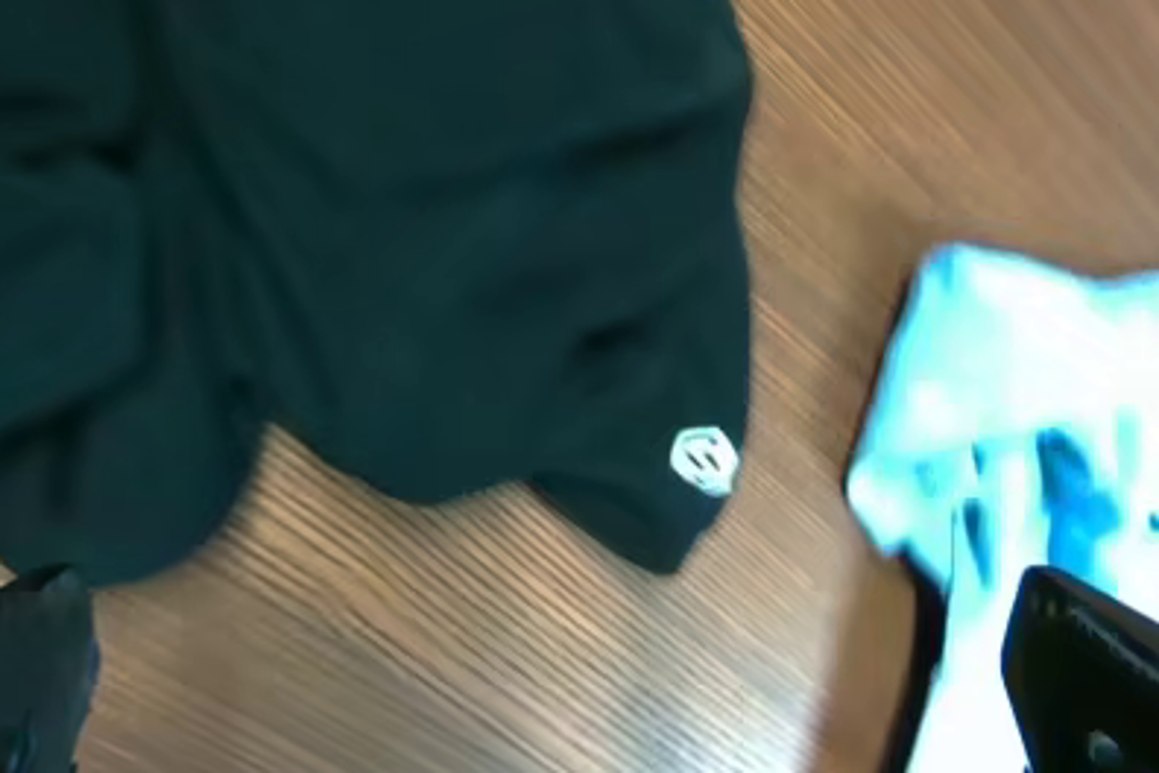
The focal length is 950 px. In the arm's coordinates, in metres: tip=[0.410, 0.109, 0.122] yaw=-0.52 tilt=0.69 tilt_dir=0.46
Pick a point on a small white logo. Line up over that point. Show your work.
Small white logo: pixel (703, 461)
Going straight down, the gripper lands at: (301, 475)
Offset right in the image ≈ 0.099 m
Offset up in the image ≈ 0.002 m
Image right, in the arm's axes = (cos(yaw), sin(yaw)) = (cos(-0.52), sin(-0.52)) = (0.868, -0.497)
Image up, in the arm's axes = (-sin(yaw), cos(yaw)) = (0.497, 0.868)
Move = offset right * image right + offset up * image up = 0.099 * (0.868, -0.497) + 0.002 * (0.497, 0.868) = (0.087, -0.047) m
New position = tip + move = (0.410, 0.109) + (0.087, -0.047) = (0.497, 0.062) m
Distance to move = sqrt(0.087^2 + (-0.047)^2) = 0.099 m
Lined up before moving (within 0.02 m)? 0.099 >= 0.02, so no
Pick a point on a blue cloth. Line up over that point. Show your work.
Blue cloth: pixel (1137, 431)
Going straight down, the gripper lands at: (301, 475)
Offset right in the image ≈ 0.280 m
Offset up in the image ≈ 0.007 m
Image right, in the arm's axes = (cos(yaw), sin(yaw)) = (cos(-0.52), sin(-0.52)) = (0.868, -0.497)
Image up, in the arm's axes = (-sin(yaw), cos(yaw)) = (0.497, 0.868)
Move = offset right * image right + offset up * image up = 0.280 * (0.868, -0.497) + 0.007 * (0.497, 0.868) = (0.247, -0.133) m
New position = tip + move = (0.410, 0.109) + (0.247, -0.133) = (0.657, -0.024) m
Distance to move = sqrt(0.247^2 + (-0.133)^2) = 0.281 m
Lined up before moving (within 0.02 m)? 0.281 >= 0.02, so no
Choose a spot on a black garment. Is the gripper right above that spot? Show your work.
Black garment: pixel (188, 80)
Going straight down, the gripper lands at: (301, 475)
Offset right in the image ≈ -0.030 m
Offset up in the image ≈ 0.077 m
Image right, in the arm's axes = (cos(yaw), sin(yaw)) = (cos(-0.52), sin(-0.52)) = (0.868, -0.497)
Image up, in the arm's axes = (-sin(yaw), cos(yaw)) = (0.497, 0.868)
Move = offset right * image right + offset up * image up = -0.030 * (0.868, -0.497) + 0.077 * (0.497, 0.868) = (0.012, 0.082) m
New position = tip + move = (0.410, 0.109) + (0.012, 0.082) = (0.422, 0.191) m
Distance to move = sqrt(0.012^2 + 0.082^2) = 0.083 m
Lined up (within 0.02 m)? 0.083 >= 0.02, so no
